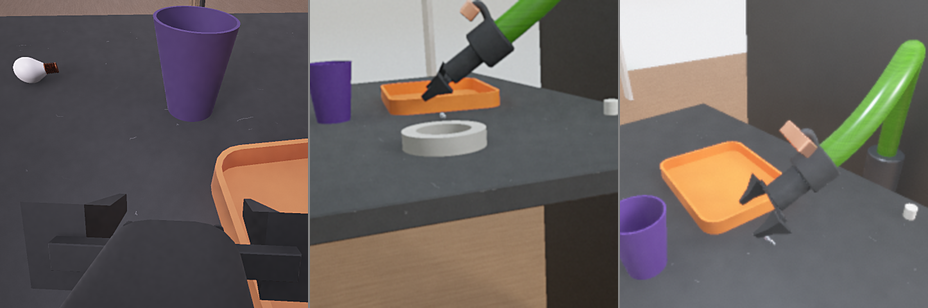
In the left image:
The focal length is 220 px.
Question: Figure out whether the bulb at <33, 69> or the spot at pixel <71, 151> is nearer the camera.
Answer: The spot at pixel <71, 151>

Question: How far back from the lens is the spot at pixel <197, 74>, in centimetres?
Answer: 20.8 cm

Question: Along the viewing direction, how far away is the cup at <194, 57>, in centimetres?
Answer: 19.4 cm

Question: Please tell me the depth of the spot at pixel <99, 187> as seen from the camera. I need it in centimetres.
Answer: 20.3 cm

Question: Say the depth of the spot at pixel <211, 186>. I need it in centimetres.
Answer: 19.2 cm

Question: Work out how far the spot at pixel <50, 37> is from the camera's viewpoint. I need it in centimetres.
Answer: 43.8 cm

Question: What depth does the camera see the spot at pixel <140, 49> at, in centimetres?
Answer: 40.4 cm

